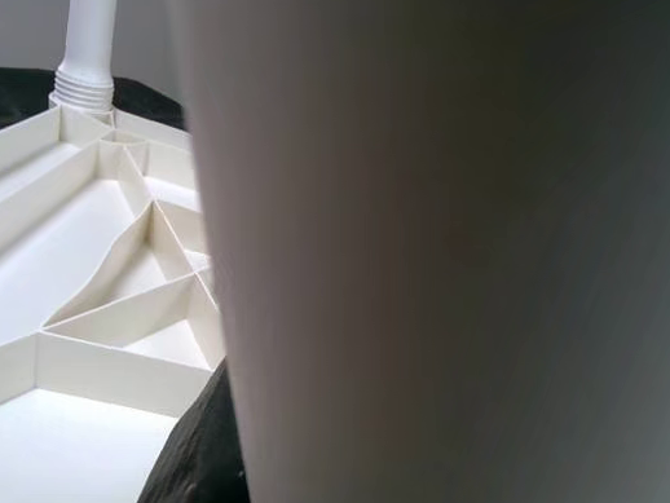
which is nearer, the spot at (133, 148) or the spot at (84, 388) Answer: the spot at (84, 388)
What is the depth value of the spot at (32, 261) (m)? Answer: 0.30m
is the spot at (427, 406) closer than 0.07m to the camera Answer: yes
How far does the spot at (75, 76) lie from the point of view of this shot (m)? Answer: 0.46m
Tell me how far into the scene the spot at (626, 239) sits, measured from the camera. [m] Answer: 0.05m
